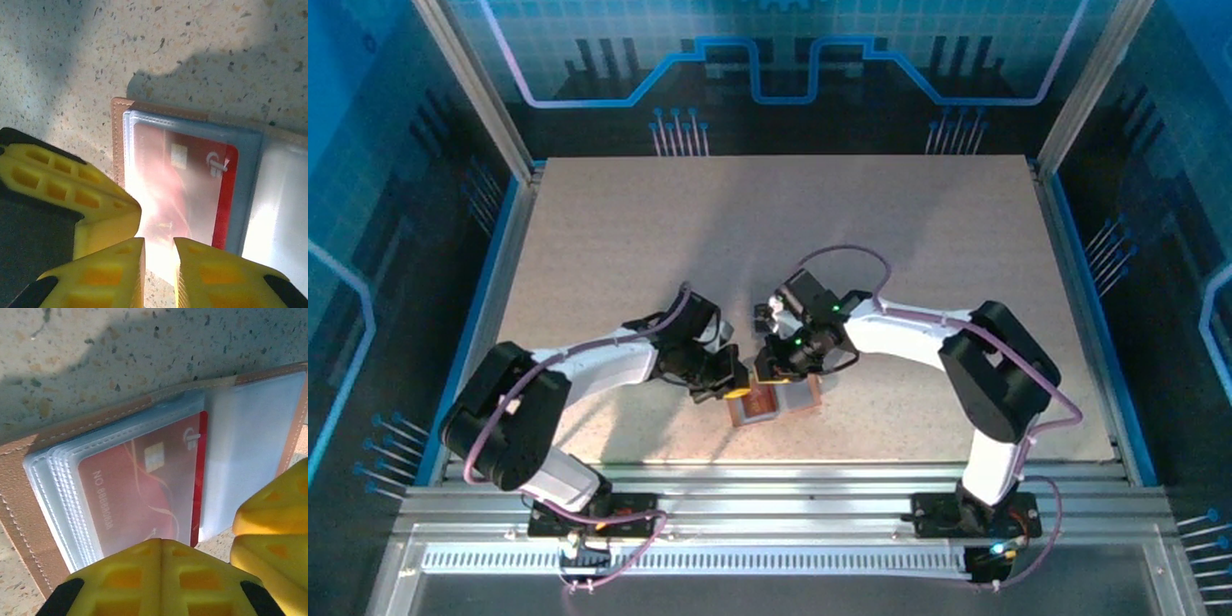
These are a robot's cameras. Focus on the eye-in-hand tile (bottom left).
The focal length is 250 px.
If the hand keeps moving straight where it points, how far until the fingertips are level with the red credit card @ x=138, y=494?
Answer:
About 11 millimeters
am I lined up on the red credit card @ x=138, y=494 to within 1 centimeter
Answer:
No
